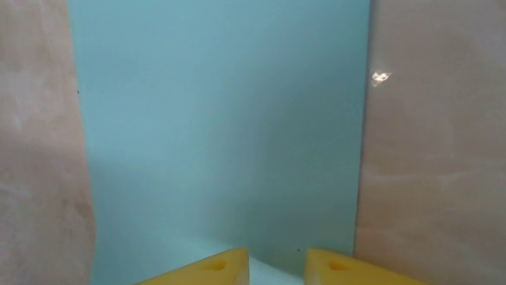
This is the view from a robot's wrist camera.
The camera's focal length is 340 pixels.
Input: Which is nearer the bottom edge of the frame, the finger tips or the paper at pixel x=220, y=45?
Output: the finger tips
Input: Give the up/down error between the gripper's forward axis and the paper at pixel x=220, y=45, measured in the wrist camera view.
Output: up by 5.5 centimeters
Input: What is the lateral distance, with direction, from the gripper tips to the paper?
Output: left by 1.5 centimeters
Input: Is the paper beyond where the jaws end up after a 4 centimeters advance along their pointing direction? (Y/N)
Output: N
